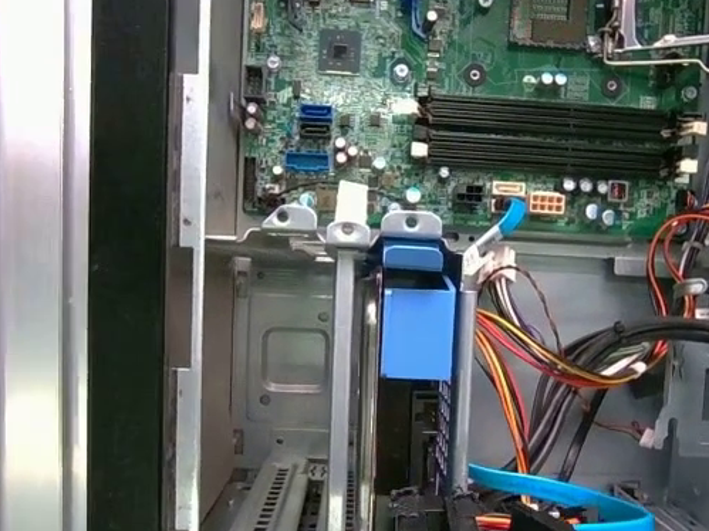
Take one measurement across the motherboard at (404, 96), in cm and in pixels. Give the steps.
Physical size ≈ 24.4 cm
Opposite edges: (244, 91), (697, 106)
Apparent size = √((697 − 244)² + (106 − 91)²) = 453 px
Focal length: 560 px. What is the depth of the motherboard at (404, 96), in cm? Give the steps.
Depth = focal length × physical size / apparent size = 560 × 24.4 / 453 = 30.2 cm
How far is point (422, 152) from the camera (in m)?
0.280
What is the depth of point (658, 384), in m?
0.318
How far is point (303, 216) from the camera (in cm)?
15.7
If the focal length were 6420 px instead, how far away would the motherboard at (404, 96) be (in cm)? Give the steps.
Depth = focal length × physical size / apparent size = 6420 × 24.4 / 453 = 345.8 cm
